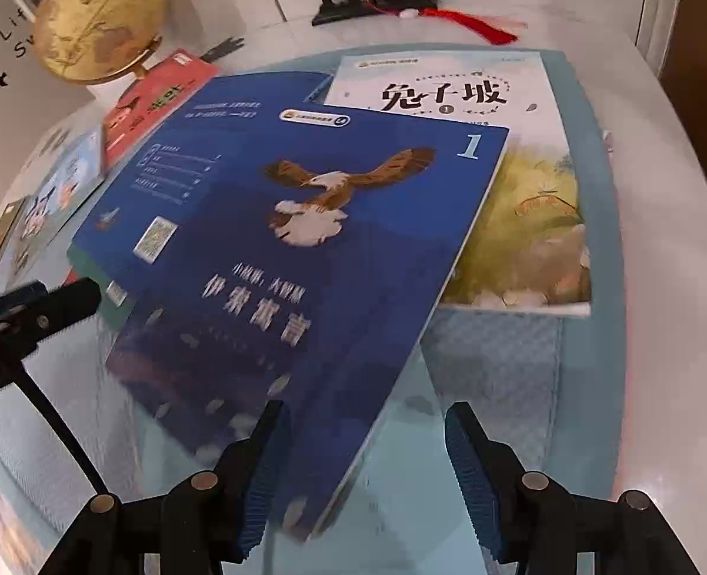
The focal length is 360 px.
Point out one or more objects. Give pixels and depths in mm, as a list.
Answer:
- eagle-cover book (313, 266): 175 mm

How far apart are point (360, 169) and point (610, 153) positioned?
0.553 feet

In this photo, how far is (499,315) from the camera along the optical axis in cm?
15.4

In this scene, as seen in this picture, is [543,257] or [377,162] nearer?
[543,257]

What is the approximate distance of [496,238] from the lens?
0.543ft

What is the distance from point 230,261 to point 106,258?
132mm

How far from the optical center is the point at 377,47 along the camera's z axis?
294mm

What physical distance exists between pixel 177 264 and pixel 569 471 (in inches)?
9.22

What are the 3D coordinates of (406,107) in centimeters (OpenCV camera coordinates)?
(3.5, -12.5, 22.8)

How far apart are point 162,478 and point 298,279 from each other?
131 millimetres

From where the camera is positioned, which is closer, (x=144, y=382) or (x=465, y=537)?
(x=465, y=537)

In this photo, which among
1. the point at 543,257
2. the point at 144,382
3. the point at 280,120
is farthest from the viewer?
the point at 280,120

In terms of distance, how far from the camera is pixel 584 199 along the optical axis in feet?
0.550

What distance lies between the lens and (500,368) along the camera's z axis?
0.471ft

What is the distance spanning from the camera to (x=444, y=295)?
0.164 meters

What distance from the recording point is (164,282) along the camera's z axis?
202 mm

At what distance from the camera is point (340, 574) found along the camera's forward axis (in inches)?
4.61

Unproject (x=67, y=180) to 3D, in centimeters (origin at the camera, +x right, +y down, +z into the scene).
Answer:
(-37.1, -14.8, 35.2)
